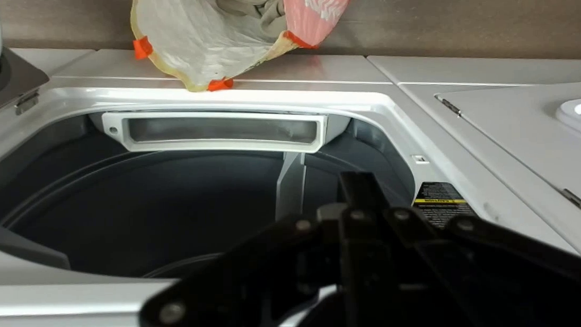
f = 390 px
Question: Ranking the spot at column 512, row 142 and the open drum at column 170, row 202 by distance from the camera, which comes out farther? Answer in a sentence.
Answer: As for the spot at column 512, row 142 and the open drum at column 170, row 202, the farther away is the open drum at column 170, row 202.

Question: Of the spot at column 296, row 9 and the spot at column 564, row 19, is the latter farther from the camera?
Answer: Yes.

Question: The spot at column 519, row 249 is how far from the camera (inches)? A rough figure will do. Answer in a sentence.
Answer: The camera is separated from the spot at column 519, row 249 by 4in.

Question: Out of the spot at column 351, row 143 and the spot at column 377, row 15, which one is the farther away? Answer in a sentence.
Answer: Of the spot at column 351, row 143 and the spot at column 377, row 15, the more distant from the viewpoint is the spot at column 377, row 15.

